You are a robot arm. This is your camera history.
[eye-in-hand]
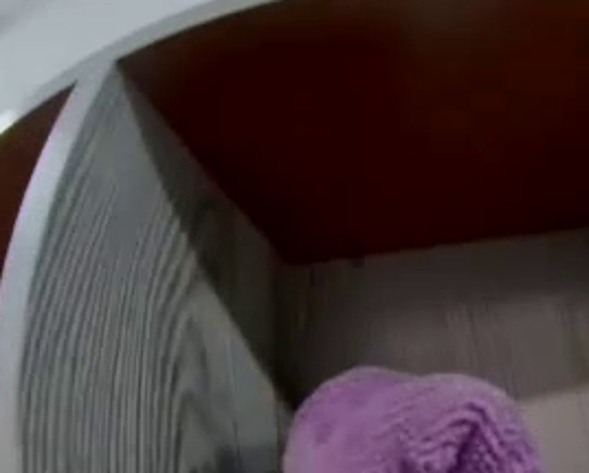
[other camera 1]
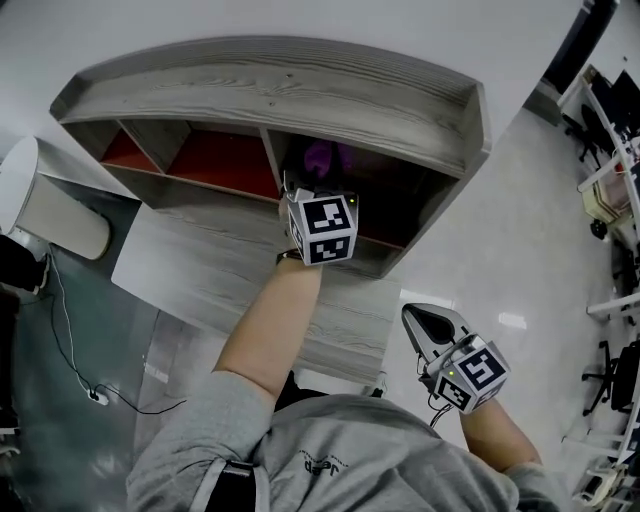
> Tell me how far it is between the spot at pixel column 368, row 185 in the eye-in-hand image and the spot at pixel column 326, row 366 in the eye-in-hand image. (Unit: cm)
Best guess: 8.5 centimeters.
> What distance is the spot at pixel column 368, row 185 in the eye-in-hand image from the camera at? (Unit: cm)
About 13.3 centimeters from the camera.
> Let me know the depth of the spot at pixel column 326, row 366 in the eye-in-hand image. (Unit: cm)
I'd estimate 14.8 centimeters.
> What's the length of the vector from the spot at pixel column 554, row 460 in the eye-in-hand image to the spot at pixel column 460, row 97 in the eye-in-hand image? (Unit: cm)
My estimate is 16.2 centimeters.
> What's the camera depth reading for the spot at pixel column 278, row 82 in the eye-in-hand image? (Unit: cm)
The depth is 9.4 centimeters.
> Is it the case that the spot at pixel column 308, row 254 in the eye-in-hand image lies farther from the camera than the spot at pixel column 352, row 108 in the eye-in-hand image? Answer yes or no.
yes
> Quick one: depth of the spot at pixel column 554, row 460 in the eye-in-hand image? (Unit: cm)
Depth: 9.9 centimeters.
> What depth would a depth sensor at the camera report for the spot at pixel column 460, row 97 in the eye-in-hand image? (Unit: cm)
About 9.5 centimeters from the camera.
